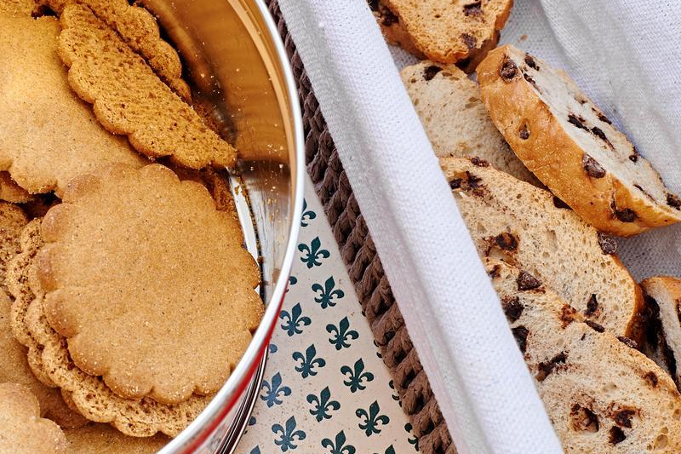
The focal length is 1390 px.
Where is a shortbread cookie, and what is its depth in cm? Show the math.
Location: (147, 283)
Endpoints: (79, 178), (217, 389)
Apparent span = √((217 - 79)² + (389 - 178)²) = 252 px
Real span ≈ 7.1 cm
Distance from the camera = focal length × real span / apparent span = 1390 × 7.1 / 252 = 39.2 cm
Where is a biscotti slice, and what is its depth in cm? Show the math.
Location: (546, 243)
Endpoints: (439, 159), (637, 316)
Apparent span = √((637 - 439)² + (316 - 159)²) = 253 px
Real span ≈ 8.1 cm
Distance from the camera = focal length × real span / apparent span = 1390 × 8.1 / 253 = 44.5 cm
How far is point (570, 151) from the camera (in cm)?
43.5
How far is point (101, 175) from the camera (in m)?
0.403
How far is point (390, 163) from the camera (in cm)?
38.8
